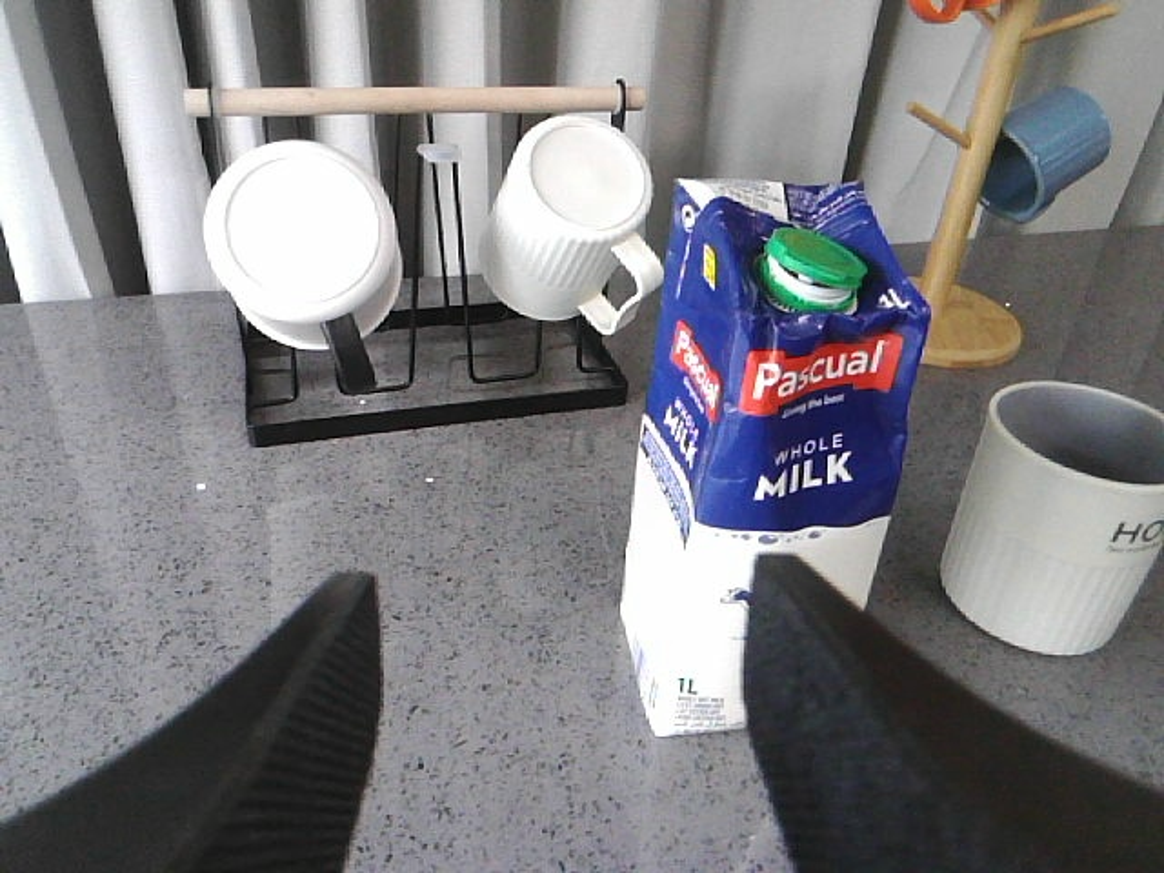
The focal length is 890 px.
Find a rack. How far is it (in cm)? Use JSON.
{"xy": [450, 359], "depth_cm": 58.5}
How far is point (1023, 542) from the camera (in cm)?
37.5
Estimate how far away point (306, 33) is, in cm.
60.3
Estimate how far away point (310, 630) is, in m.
0.095
